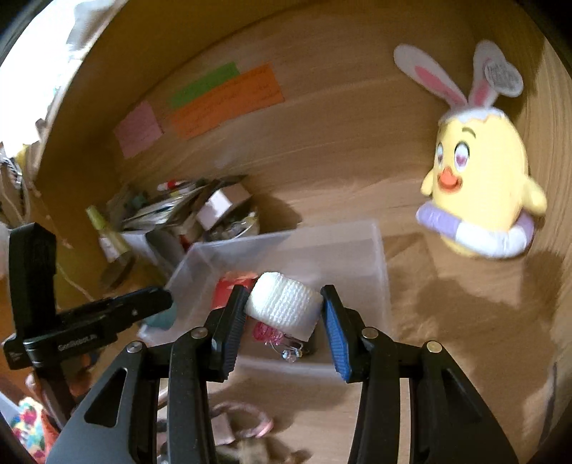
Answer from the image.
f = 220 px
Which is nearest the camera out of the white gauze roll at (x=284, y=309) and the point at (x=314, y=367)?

white gauze roll at (x=284, y=309)

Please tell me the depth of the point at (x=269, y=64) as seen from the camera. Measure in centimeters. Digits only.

24.1

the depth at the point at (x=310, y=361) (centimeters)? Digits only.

20.1

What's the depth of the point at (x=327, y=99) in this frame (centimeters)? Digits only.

26.1

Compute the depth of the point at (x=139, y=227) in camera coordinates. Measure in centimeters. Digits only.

32.7

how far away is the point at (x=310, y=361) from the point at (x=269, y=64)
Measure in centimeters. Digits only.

37.7

